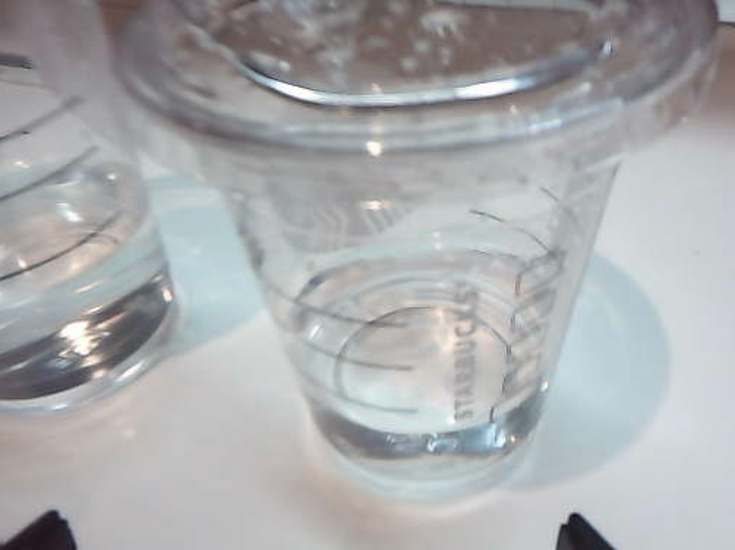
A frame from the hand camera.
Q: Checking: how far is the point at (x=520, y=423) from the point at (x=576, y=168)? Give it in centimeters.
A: about 12.2 cm
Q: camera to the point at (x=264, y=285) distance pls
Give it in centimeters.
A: about 21.7 cm
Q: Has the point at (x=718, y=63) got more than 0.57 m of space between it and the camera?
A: no
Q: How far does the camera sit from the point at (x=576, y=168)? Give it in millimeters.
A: about 253 mm
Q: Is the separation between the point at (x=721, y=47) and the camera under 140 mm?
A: no
